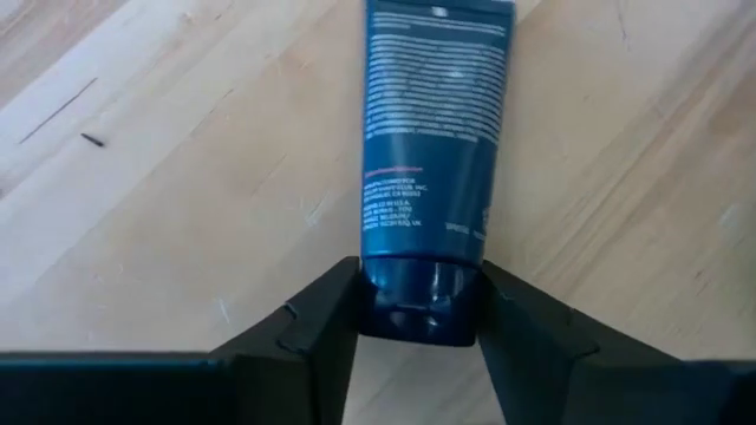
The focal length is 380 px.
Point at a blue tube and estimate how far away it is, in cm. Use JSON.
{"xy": [437, 40], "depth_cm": 9.5}
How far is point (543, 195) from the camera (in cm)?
11.4
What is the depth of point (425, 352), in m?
0.108
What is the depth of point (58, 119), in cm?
10.8
